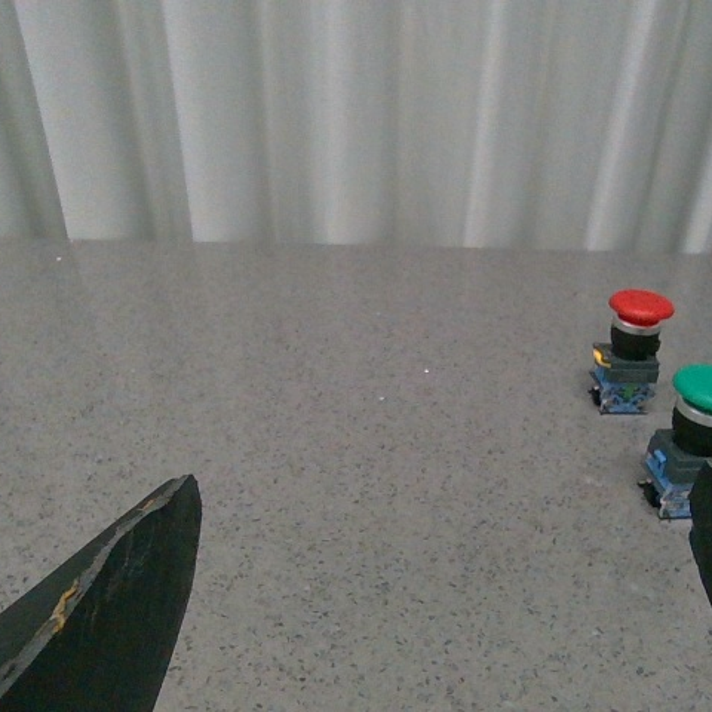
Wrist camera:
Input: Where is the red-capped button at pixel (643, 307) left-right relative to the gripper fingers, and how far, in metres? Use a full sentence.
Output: Measured left/right from the fingertips, the red-capped button at pixel (643, 307) sits 0.150 m right.
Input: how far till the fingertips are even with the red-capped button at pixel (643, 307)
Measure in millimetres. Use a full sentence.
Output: The gripper's remaining advance to be level with the red-capped button at pixel (643, 307) is 247 mm.
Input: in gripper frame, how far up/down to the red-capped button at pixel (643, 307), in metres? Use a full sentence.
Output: The gripper's vertical error to the red-capped button at pixel (643, 307), expressed in its own frame, is 0.079 m down.
